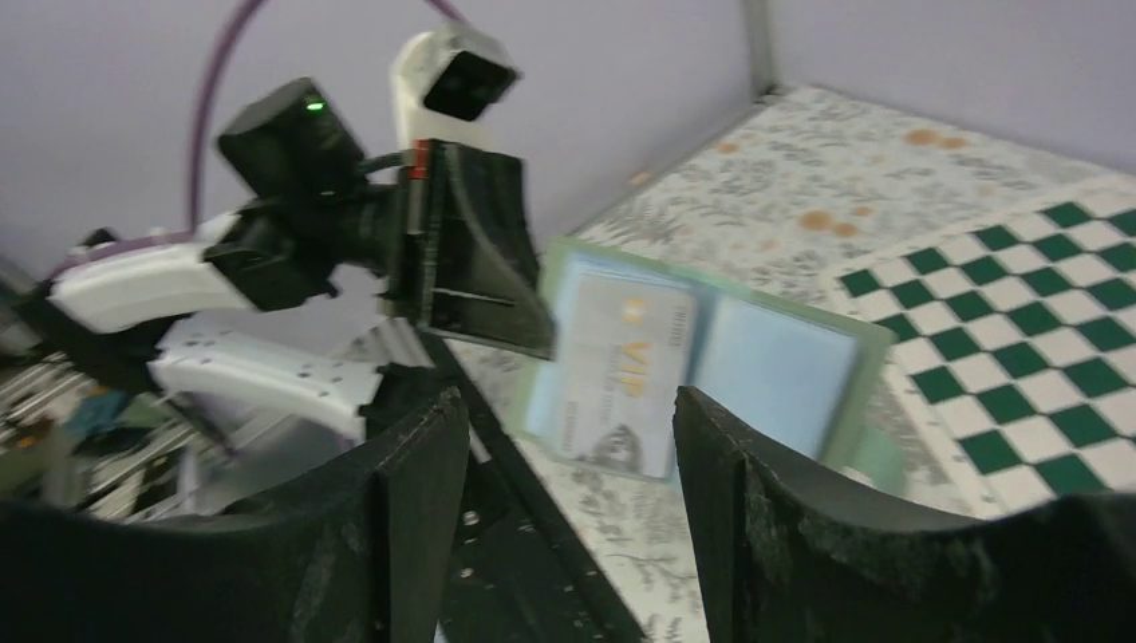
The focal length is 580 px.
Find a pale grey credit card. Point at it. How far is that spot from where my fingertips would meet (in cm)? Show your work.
Where the fingertips would meet: pixel (570, 399), depth ~ 14.9 cm
Pale grey credit card: pixel (624, 347), depth ~ 26.1 cm
Ahead = object depth - fingertip depth = 26.1 - 14.9 = 11.2 cm
Right of the fingertips ~ 2.4 cm
Down from the fingertips ~ -1.0 cm
Total distance = sqrt(ahead**2 + right**2 + down**2) = sqrt(11.2**2 + 2.4**2 + (-1.0)**2) = 11.5 cm
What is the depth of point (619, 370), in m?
0.263
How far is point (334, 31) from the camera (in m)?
0.641
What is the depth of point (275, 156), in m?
0.316
